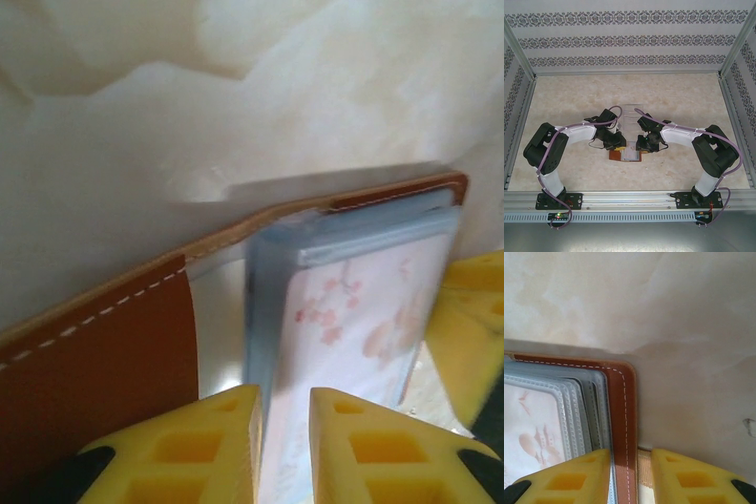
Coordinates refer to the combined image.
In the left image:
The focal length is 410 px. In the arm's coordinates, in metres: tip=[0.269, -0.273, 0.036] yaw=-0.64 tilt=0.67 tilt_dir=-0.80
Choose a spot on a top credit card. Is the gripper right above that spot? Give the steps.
Top credit card: at (363, 305)
Spot straight below the gripper: (271, 390)
Error right in the picture: about 0.027 m
Error up in the picture: about 0.014 m
Picture right, in the arm's axes = (cos(yaw), sin(yaw)) = (cos(-0.64), sin(-0.64)) = (0.802, -0.597)
Picture up, in the arm's axes = (-sin(yaw), cos(yaw)) = (0.597, 0.802)
Move = error right * picture right + error up * picture up = 0.027 * (0.802, -0.597) + 0.014 * (0.597, 0.802) = (0.030, -0.005) m
New position = tip + move = (0.269, -0.273) + (0.030, -0.005) = (0.299, -0.278) m
Length of the move = sqrt(0.030^2 + (-0.005)^2) = 0.030 m
Lined up (within 0.02 m)? 0.030 >= 0.02, so no
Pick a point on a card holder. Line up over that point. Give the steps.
Card holder: at (80, 357)
Spot straight below the gripper: (271, 390)
Error right in the picture: about -0.034 m
Error up in the picture: about 0.027 m
Picture right, in the arm's axes = (cos(yaw), sin(yaw)) = (cos(-0.64), sin(-0.64)) = (0.802, -0.597)
Picture up, in the arm's axes = (-sin(yaw), cos(yaw)) = (0.597, 0.802)
Move = error right * picture right + error up * picture up = -0.034 * (0.802, -0.597) + 0.027 * (0.597, 0.802) = (-0.011, 0.042) m
New position = tip + move = (0.269, -0.273) + (-0.011, 0.042) = (0.258, -0.231) m
Length of the move = sqrt((-0.011)^2 + 0.042^2) = 0.043 m
Lined up to begin with (within 0.02 m)? 0.043 >= 0.02, so no
